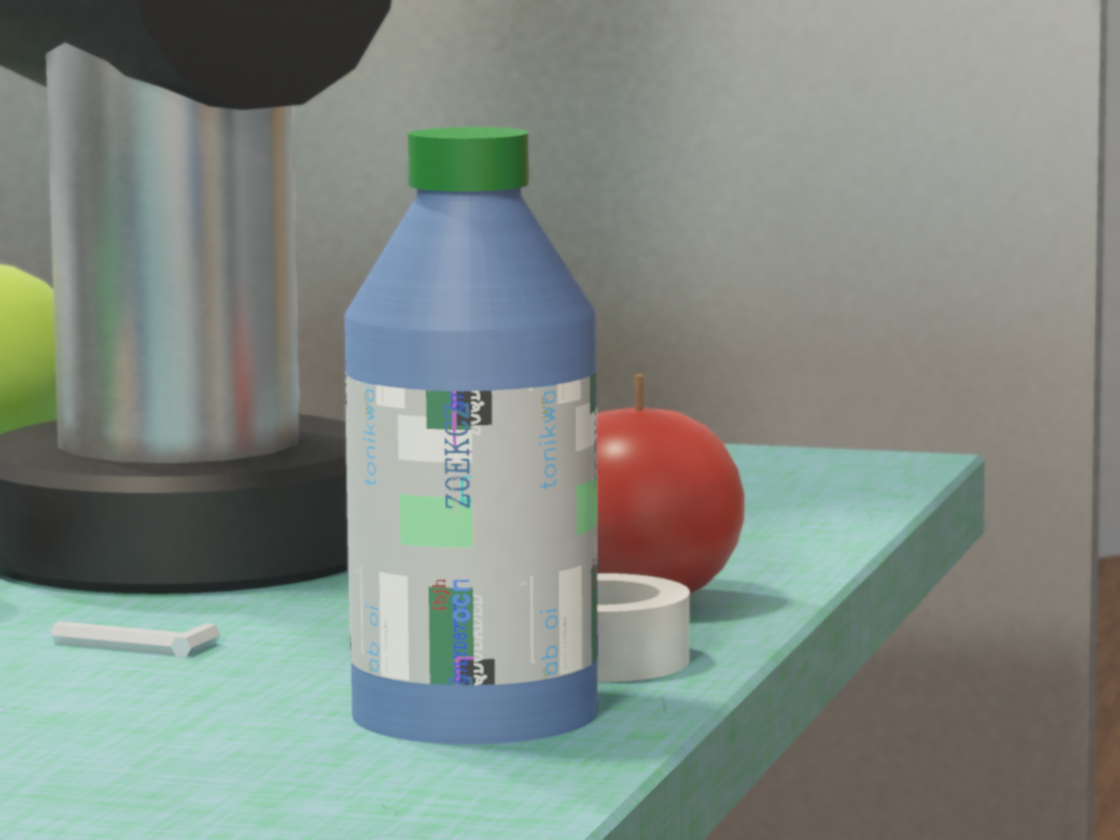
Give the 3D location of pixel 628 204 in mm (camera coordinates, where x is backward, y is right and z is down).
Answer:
(-1546, 28, -88)

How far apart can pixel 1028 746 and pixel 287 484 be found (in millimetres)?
516

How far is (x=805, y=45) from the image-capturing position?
1.514m

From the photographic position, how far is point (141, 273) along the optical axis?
111.6 cm

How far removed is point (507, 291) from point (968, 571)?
64.1cm

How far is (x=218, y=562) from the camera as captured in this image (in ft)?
3.624

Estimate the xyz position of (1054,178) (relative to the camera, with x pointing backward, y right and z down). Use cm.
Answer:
(-149.5, 19.5, -9.5)

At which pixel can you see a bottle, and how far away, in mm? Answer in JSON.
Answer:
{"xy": [471, 462], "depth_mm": 922}

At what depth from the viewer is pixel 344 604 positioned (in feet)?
3.585

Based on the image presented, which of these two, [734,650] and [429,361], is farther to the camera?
[734,650]

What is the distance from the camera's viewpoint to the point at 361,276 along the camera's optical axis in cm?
158.4

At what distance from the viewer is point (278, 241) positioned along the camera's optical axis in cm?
113.4

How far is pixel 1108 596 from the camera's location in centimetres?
449.8

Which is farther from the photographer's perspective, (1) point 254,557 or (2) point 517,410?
(1) point 254,557

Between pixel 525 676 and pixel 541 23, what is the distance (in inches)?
25.59

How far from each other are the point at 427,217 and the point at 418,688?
0.381 feet

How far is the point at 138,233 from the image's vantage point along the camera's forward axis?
1.114m

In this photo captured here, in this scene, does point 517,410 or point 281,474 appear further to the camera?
point 281,474
